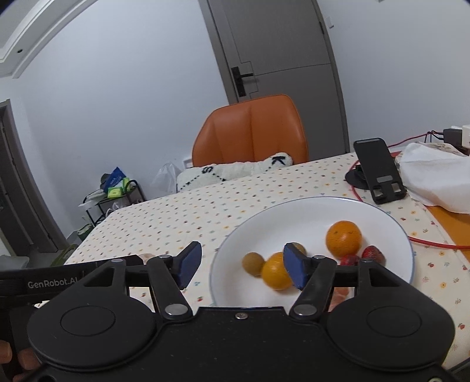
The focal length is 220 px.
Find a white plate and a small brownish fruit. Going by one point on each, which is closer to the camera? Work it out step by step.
White plate: pixel (390, 219), depth ≈ 20.2 cm
Small brownish fruit: pixel (253, 263), depth ≈ 23.1 cm
Depths: 20.2 < 23.1
Closer to the camera: white plate
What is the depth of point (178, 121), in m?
1.66
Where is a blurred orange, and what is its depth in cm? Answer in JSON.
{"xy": [275, 271], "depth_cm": 19.7}
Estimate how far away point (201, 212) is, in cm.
42.9
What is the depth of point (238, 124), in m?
0.83
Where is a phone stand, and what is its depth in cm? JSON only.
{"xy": [377, 176], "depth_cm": 30.4}
